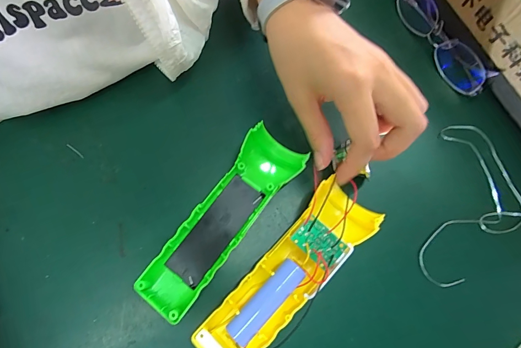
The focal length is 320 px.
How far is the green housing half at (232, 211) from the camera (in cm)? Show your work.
Opposite edges: (281, 144), (149, 305)
Real size ≈ 16.4 cm
Apparent size = √((281 - 149)² + (305 - 144)²) = 208 px
Distance = focal length × real size / apparent size = 320 × 16.4 / 208 = 25.2 cm
